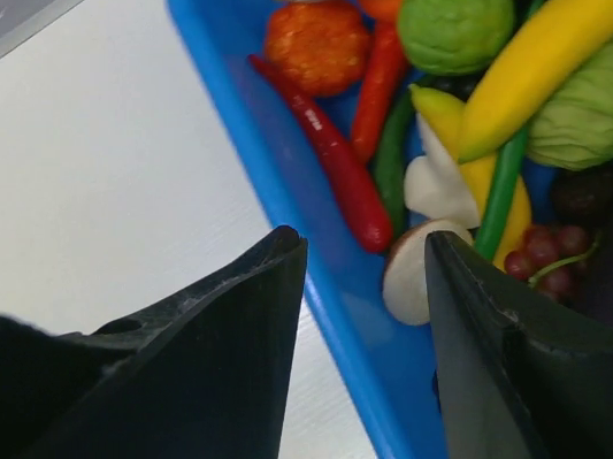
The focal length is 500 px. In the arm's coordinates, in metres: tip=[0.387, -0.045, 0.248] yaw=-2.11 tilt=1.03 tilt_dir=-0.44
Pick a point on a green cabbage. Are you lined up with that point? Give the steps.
Green cabbage: pixel (589, 120)
Spot straight below the gripper: (410, 249)
Gap right in the image ≈ 0.106 m
Gap up in the image ≈ 0.073 m
Image right, in the arm's axes = (cos(yaw), sin(yaw)) = (cos(-2.11), sin(-2.11)) = (-0.513, -0.858)
Image up, in the arm's axes = (-sin(yaw), cos(yaw)) = (0.858, -0.513)
Move = gap right * image right + gap up * image up = 0.106 * (-0.513, -0.858) + 0.073 * (0.858, -0.513) = (0.008, -0.128) m
Goal = tip + move = (0.387, -0.045) + (0.008, -0.128) = (0.395, -0.173) m
Length of the move = sqrt(0.008^2 + (-0.128)^2) = 0.128 m
Lined up (within 0.02 m)? 0.128 >= 0.02, so no
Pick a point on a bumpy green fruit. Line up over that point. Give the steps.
Bumpy green fruit: pixel (458, 5)
Spot straight below the gripper: (410, 249)
Gap right in the image ≈ 0.033 m
Gap up in the image ≈ 0.136 m
Image right, in the arm's axes = (cos(yaw), sin(yaw)) = (cos(-2.11), sin(-2.11)) = (-0.513, -0.858)
Image up, in the arm's axes = (-sin(yaw), cos(yaw)) = (0.858, -0.513)
Move = gap right * image right + gap up * image up = 0.033 * (-0.513, -0.858) + 0.136 * (0.858, -0.513) = (0.100, -0.098) m
Goal = tip + move = (0.387, -0.045) + (0.100, -0.098) = (0.487, -0.143) m
Length of the move = sqrt(0.100^2 + (-0.098)^2) = 0.140 m
Lined up before the move (within 0.02 m)? 0.140 >= 0.02, so no
